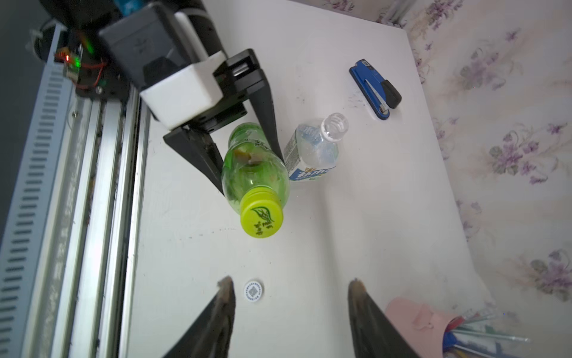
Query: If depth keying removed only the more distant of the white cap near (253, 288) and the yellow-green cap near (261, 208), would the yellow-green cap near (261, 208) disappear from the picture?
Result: no
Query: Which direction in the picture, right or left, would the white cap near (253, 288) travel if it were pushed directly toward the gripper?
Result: right
